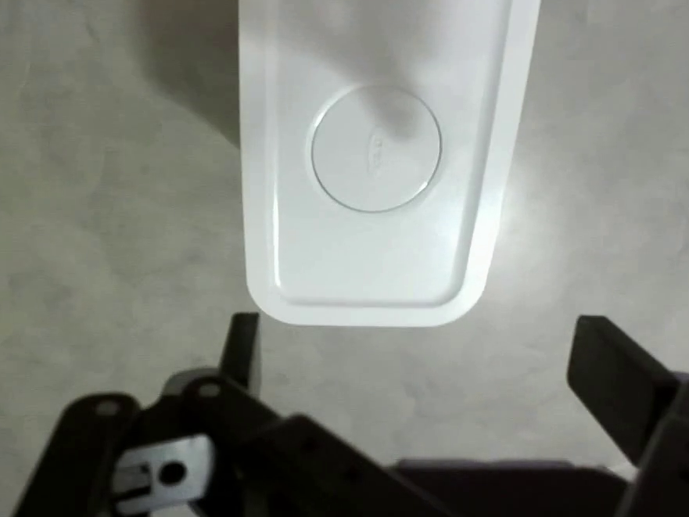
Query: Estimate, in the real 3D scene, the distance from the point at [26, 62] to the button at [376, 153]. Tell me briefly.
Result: Close to 262 millimeters.
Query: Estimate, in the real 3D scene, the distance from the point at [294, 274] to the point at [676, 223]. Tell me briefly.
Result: Close to 323 millimeters.
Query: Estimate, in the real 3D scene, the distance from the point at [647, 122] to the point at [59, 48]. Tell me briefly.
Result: Close to 384 millimeters.
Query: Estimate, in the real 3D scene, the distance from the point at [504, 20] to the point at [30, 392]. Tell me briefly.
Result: Close to 463 millimeters.
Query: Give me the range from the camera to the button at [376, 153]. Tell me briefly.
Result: The depth is 227 millimeters.
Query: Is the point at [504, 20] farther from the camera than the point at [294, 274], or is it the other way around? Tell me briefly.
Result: The farther one is the point at [294, 274].
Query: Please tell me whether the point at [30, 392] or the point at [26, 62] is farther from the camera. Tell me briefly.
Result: The point at [30, 392], by depth.
